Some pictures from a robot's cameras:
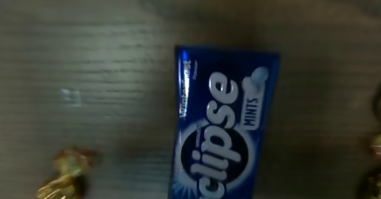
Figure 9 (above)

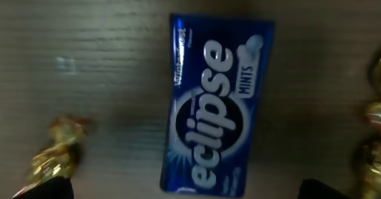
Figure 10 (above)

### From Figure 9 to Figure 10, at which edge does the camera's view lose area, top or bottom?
Top.

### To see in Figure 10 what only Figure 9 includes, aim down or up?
Up.

